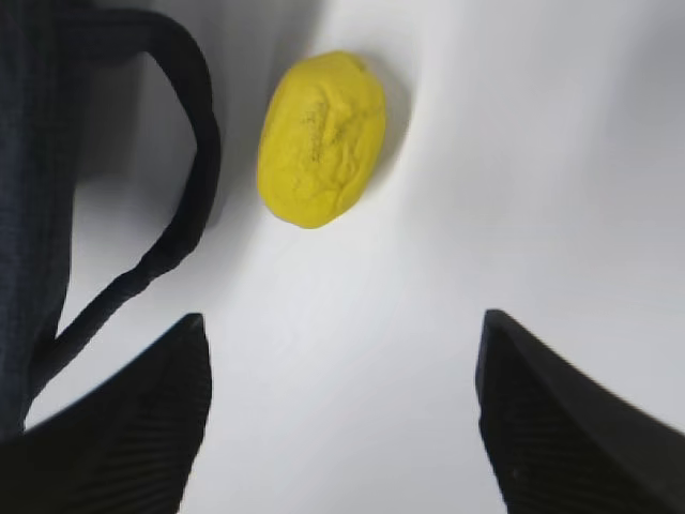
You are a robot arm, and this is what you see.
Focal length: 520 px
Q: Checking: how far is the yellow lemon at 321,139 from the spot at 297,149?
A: approx. 0.4 inches
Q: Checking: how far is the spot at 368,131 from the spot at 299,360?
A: approx. 5.1 inches
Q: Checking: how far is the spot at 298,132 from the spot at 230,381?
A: approx. 6.0 inches
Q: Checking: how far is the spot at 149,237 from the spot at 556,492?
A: approx. 9.0 inches
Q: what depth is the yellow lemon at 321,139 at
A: approx. 7.3 inches
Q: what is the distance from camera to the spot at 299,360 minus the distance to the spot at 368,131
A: approx. 3.0 inches
